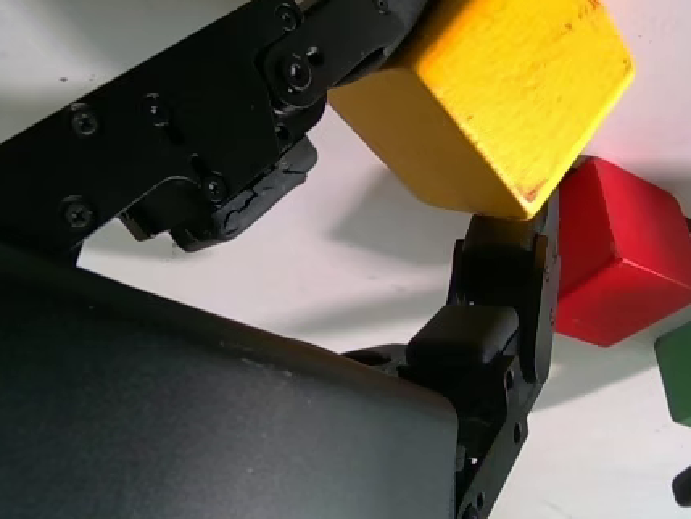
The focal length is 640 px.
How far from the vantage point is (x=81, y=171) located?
7.6 cm

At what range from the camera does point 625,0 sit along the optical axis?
0.17 metres

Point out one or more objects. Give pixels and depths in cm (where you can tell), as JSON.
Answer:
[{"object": "red block", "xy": [620, 257], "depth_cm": 19.3}, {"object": "yellow block", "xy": [496, 65]}]

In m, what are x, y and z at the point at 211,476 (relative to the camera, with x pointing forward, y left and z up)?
(0.065, 0.013, -0.022)

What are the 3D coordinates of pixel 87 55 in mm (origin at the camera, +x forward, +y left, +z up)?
(201, 79, 63)

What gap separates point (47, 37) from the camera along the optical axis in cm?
19.7

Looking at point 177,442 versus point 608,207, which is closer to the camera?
point 177,442

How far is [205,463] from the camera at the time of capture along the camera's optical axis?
65mm

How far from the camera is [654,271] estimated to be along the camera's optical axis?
19.8cm

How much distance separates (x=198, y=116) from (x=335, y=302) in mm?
224

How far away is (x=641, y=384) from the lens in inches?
14.35

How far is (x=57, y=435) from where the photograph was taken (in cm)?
5.6

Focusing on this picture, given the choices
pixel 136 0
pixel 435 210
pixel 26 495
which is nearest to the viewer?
pixel 26 495

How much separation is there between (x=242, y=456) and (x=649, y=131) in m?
0.20

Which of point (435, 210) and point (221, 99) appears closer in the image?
point (221, 99)

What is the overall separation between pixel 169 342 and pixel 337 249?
20.9cm

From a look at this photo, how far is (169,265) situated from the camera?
0.29 m

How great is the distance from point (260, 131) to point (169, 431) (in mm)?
44
